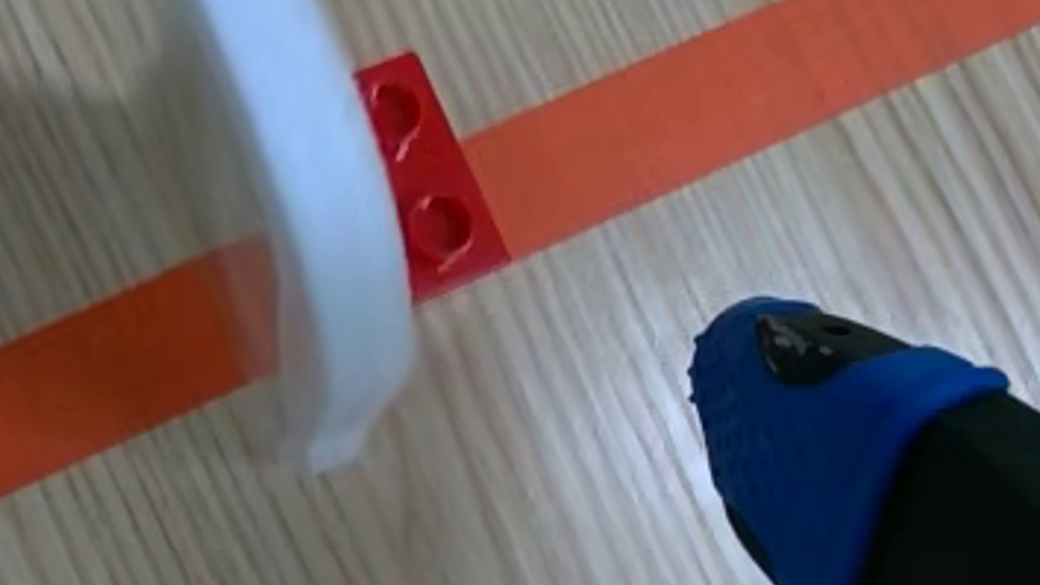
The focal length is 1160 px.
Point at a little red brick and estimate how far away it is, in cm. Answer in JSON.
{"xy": [424, 177], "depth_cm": 17.6}
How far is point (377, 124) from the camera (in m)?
0.176
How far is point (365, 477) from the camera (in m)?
0.172
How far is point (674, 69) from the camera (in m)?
0.179
